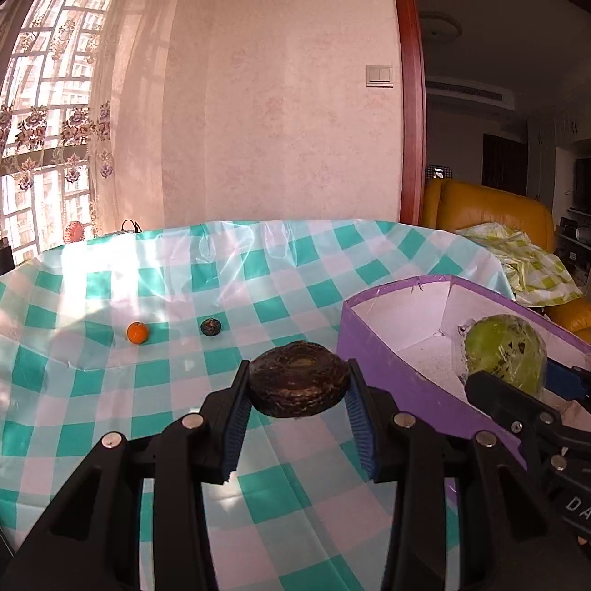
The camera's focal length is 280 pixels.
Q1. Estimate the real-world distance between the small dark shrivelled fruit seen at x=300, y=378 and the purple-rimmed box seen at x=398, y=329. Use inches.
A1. approx. 13.6 inches

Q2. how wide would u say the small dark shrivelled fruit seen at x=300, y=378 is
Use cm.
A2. approx. 3.8 centimeters

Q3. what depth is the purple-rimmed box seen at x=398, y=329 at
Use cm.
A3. approx. 41.1 centimeters

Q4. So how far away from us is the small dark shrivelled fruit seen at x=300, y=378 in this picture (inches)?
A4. approx. 4.0 inches

